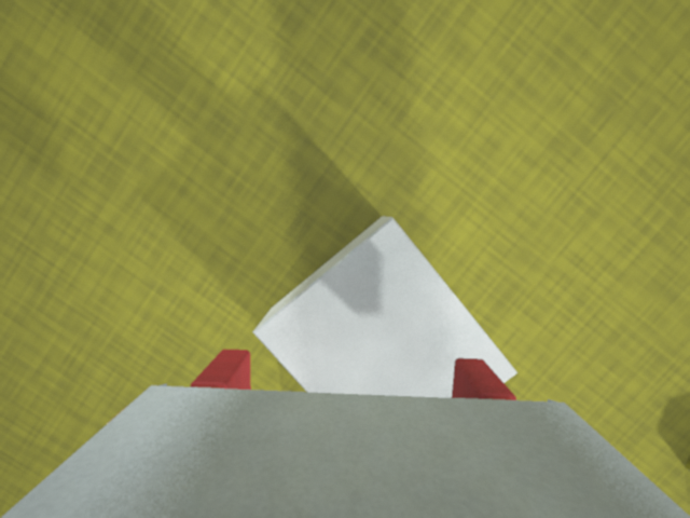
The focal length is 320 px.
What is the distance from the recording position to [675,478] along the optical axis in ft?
0.600

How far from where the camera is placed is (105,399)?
0.580 ft

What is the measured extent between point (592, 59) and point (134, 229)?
0.237m

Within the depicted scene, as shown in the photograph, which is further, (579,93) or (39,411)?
(39,411)

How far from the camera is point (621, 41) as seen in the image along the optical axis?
0.151 metres

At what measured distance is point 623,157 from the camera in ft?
0.518

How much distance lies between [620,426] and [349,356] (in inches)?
6.51

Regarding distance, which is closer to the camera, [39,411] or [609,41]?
[609,41]

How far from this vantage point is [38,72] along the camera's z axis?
15.3 centimetres

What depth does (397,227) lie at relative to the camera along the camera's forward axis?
12.7 centimetres

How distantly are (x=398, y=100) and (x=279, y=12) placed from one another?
0.068 metres

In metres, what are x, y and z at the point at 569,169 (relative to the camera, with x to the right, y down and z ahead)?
(0.111, -0.044, 0.159)

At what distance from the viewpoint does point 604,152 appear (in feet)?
0.517

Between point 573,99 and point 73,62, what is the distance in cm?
23.8

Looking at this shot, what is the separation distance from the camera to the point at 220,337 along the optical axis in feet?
0.563

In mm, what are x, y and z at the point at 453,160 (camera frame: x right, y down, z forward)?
(53, -49, 158)

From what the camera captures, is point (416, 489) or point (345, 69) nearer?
point (416, 489)

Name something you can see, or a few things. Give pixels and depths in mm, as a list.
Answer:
- box [376, 323]: 133 mm
